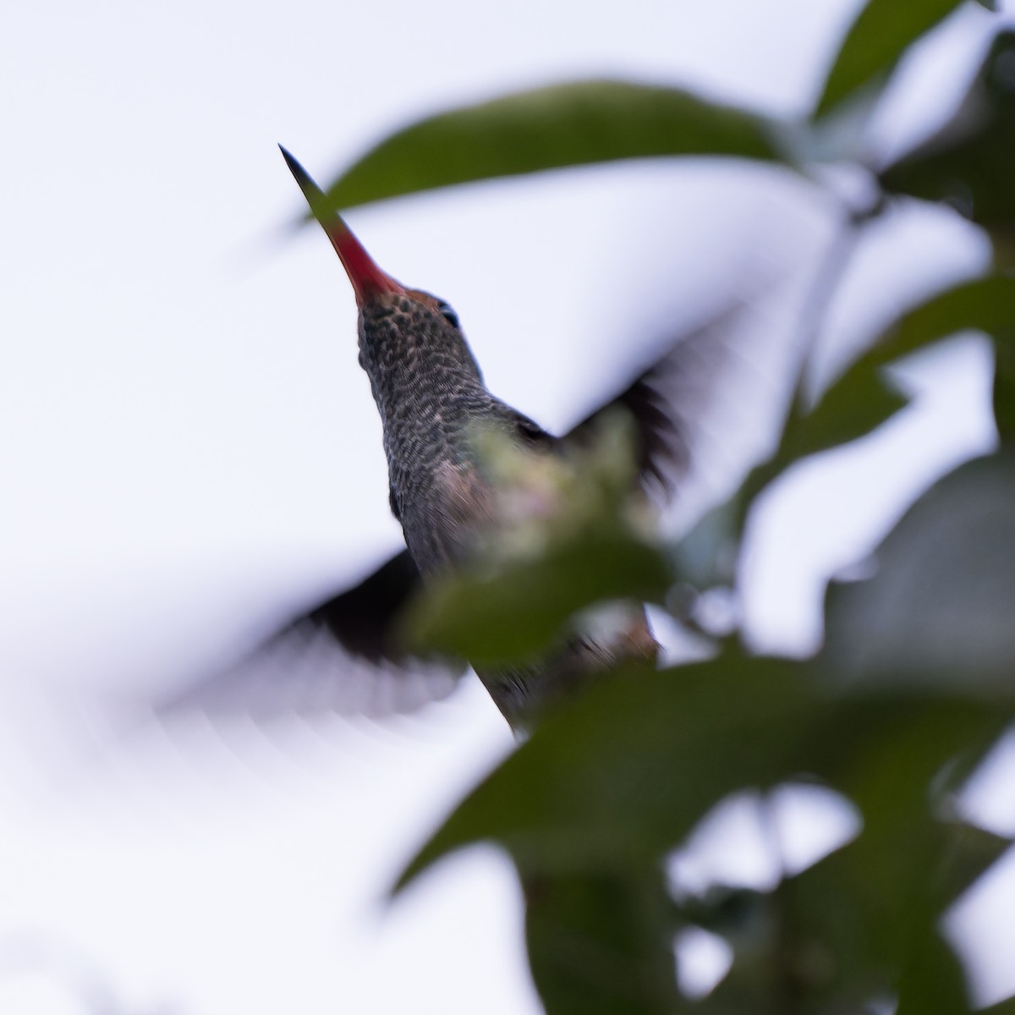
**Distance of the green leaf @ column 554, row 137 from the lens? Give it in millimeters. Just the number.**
257

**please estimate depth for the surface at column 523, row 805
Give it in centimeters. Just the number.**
22.8

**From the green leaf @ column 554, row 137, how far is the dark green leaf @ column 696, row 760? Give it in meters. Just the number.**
0.079

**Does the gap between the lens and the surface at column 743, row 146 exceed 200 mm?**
yes

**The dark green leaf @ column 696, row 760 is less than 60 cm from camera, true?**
yes

